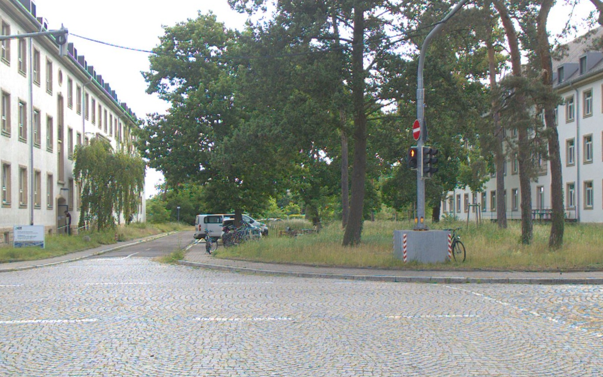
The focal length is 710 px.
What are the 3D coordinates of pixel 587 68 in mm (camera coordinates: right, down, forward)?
(23566, -9377, 59720)

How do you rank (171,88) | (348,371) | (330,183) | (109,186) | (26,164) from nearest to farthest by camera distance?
1. (348,371)
2. (26,164)
3. (171,88)
4. (109,186)
5. (330,183)

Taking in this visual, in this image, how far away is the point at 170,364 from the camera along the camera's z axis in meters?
7.52

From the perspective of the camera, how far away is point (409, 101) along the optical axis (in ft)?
86.3

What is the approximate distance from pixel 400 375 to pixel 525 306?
6108 millimetres

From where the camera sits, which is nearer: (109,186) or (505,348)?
(505,348)

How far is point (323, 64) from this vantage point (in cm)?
2763

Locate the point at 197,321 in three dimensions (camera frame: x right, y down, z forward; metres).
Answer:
(-1.58, 1.93, 10.79)

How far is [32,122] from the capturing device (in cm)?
4063

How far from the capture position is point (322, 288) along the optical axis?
15336 mm

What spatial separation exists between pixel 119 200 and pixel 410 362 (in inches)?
1749

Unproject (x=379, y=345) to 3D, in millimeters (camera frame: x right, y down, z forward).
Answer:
(970, 1854, 8786)

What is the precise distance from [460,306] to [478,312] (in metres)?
0.66

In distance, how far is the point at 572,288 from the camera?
50.4 feet

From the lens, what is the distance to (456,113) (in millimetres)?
29268

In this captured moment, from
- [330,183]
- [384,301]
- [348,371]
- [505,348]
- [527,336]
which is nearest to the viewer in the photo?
[348,371]

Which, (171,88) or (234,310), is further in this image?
(171,88)

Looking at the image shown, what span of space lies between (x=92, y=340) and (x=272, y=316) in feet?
10.3

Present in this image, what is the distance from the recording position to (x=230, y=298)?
1355 centimetres

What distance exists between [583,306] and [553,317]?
5.41 ft

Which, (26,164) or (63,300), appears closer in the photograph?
(63,300)

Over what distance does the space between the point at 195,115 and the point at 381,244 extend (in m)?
14.1

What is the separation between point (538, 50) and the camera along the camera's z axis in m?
21.2
